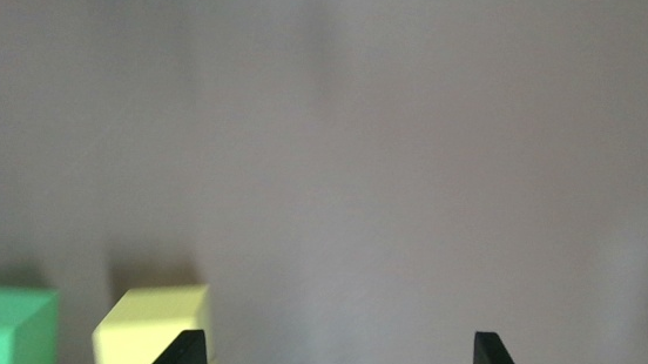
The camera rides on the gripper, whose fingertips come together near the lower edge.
Operator: How far does the hand have to reach forward to get level with the green block at pixel (21, 312)?
A: 0.10m
B: 0.15m
Robot: B
Operator: Is the green block at pixel (21, 312) positioned to the left or right of the gripper in this frame?
A: right
B: left
Robot: B
Operator: Along the gripper's forward direction, how far do the fingertips have left to the yellow block at pixel (149, 316)?
A: 0.04m
B: 0.06m
C: 0.09m
D: 0.14m
Robot: D
